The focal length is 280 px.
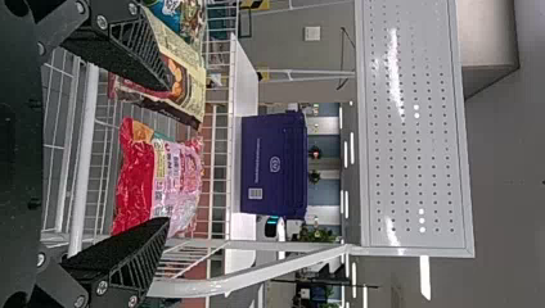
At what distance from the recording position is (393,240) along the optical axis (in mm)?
493

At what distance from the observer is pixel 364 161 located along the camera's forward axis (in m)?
0.513

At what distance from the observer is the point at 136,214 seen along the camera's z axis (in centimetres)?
33.2

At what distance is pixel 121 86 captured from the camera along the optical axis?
1.133ft
